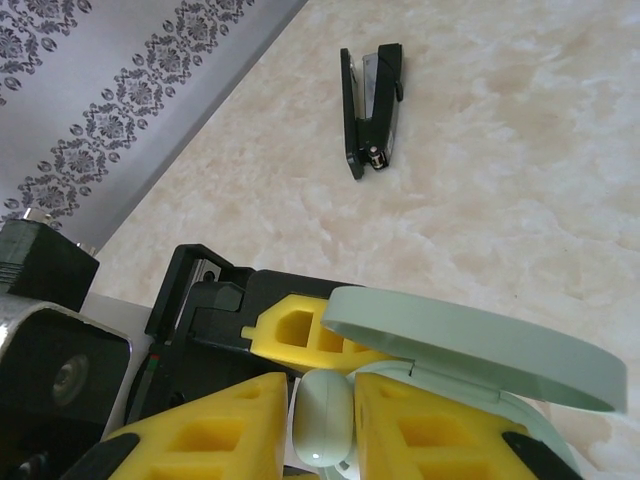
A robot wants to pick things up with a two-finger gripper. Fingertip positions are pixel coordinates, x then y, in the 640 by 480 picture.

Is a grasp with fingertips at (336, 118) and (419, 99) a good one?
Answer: Yes

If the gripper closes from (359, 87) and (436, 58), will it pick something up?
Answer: No

